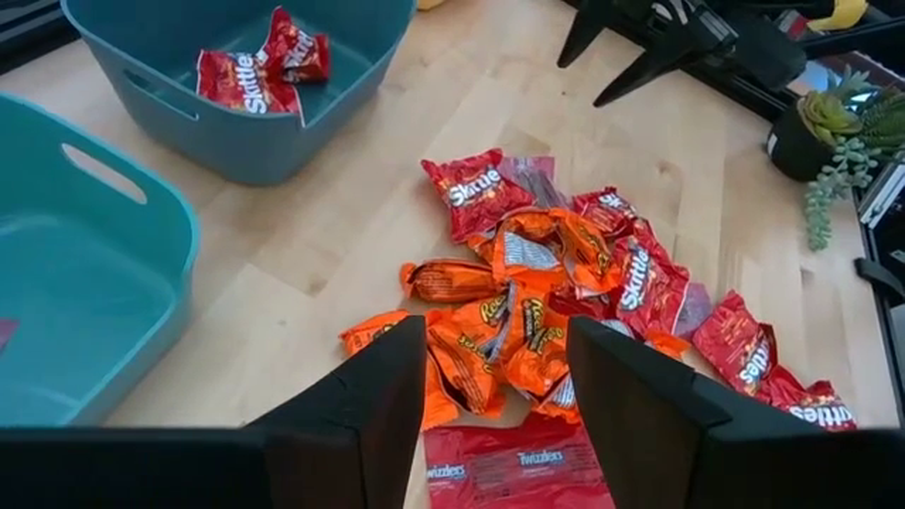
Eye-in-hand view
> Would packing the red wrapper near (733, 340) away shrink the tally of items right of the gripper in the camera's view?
Yes.
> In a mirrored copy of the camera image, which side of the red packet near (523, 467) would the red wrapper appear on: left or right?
Left.
